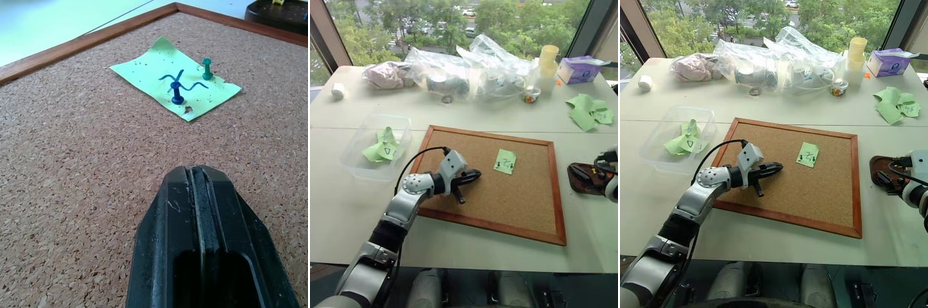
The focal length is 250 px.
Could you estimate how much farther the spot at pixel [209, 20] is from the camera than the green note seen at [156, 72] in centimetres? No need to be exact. 7 centimeters
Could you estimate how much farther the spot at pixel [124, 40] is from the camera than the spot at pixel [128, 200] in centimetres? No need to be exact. 11 centimeters
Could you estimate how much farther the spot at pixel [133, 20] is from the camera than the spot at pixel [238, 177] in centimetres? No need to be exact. 13 centimeters
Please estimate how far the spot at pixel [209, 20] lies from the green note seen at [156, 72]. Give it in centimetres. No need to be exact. 12 centimeters
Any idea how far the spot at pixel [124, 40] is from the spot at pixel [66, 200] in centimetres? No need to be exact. 16 centimeters
